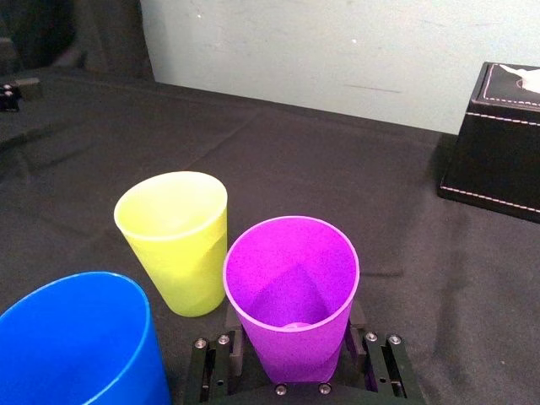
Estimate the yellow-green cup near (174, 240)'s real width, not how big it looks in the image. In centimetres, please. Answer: Approximately 5.5 cm.
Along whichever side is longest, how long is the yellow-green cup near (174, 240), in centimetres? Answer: Approximately 9.1 cm.
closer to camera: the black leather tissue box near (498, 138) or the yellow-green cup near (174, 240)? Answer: The yellow-green cup.
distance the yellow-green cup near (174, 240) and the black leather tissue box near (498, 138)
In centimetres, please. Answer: Approximately 26.3 cm.
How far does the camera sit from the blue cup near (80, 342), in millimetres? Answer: Approximately 168 mm.
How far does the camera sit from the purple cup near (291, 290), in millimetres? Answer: Approximately 184 mm.
